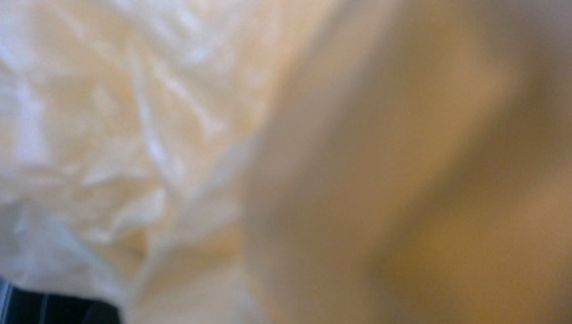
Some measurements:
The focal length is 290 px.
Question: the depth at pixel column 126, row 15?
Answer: 10.0 inches

